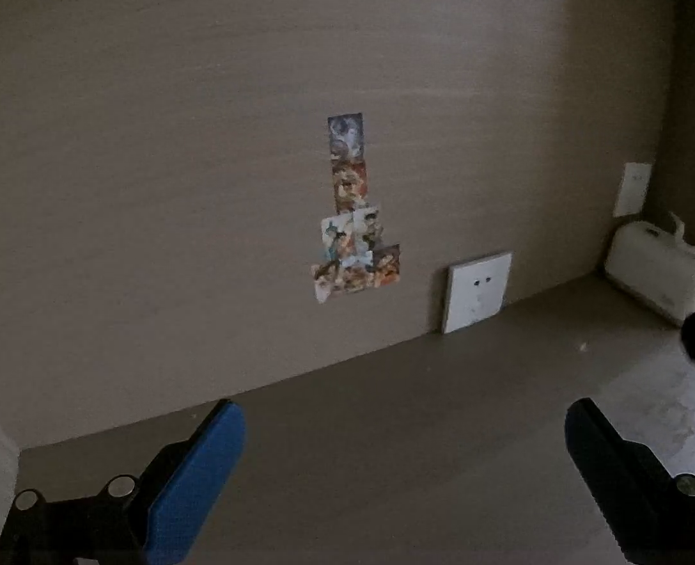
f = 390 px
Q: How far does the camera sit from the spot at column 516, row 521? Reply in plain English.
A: Estimated at 9.4 inches.
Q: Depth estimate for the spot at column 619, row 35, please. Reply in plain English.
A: The camera is 12.7 inches from the spot at column 619, row 35.
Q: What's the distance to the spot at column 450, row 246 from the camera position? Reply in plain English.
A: 15.3 inches, roughly.
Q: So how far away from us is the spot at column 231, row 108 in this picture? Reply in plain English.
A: It's 9.8 inches away.
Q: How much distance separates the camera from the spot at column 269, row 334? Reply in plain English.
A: About 14.0 inches.
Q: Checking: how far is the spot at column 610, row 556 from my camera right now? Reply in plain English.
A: About 7.6 inches from the camera.
